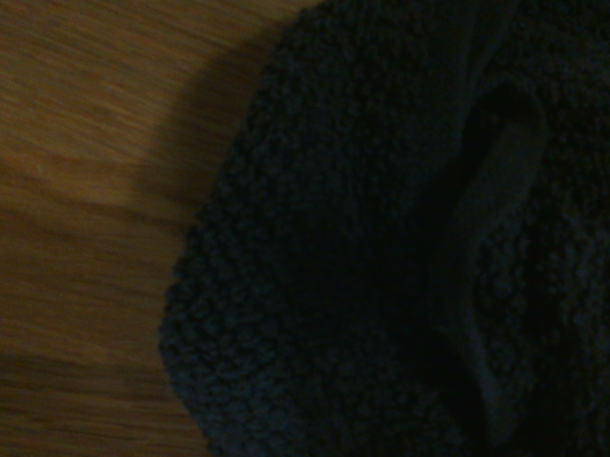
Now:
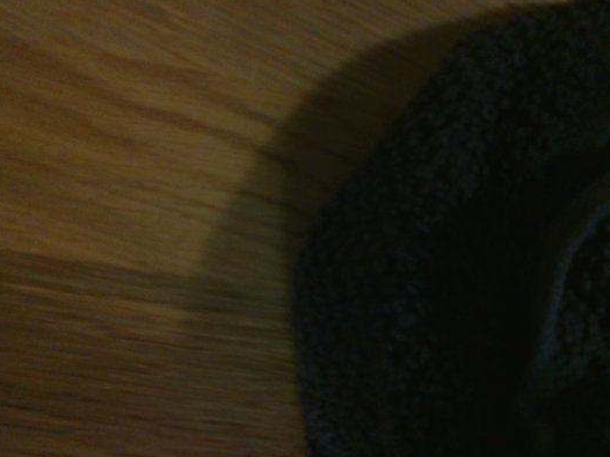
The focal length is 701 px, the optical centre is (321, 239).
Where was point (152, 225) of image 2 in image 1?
[89, 317]
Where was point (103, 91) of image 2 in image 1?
[48, 190]
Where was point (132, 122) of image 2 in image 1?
[74, 218]
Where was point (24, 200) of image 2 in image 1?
out of view
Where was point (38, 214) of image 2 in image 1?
out of view
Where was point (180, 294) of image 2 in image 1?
[114, 385]
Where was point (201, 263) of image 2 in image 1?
[136, 354]
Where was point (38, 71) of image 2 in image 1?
out of view
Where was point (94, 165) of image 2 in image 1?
[37, 260]
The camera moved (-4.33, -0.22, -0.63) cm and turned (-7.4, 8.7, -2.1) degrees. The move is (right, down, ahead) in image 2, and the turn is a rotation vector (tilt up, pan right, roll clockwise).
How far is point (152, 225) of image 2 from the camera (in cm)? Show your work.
Same point in image 1: (89, 317)
Lens distortion: small
Corrected for the turn = (89, 317) rotated by (7.4, -8.7, 2.1) degrees = (-36, 217)
Shift in x = -36 - 152 = -188 px
Pixels from centre = -36 - 321 = -357 px
Depth = (focal length × move right - pixels from centre × move ahead) / shift = (701 × (-4.33) - (-357) × (-0.63)) / (-188) = (-3035.33 - 224.91) / (-188) = -3260.24 / (-188) = 17.3 cm
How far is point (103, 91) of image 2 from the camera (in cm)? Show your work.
Same point in image 1: (48, 190)
Lens distortion: small
Corrected for the turn = (48, 190) rotated by (7.4, -8.7, 2.1) degrees = (-86, 77)
Shift in x = -86 - 103 = -189 px
Pixels from centre = -86 - 321 = -407 px
Depth = (focal length × move right - pixels from centre × move ahead) / shift = (701 × (-4.33) - (-407) × (-0.63)) / (-189) = (-3035.33 - 256.41) / (-189) = -3291.74 / (-189) = 17.4 cm
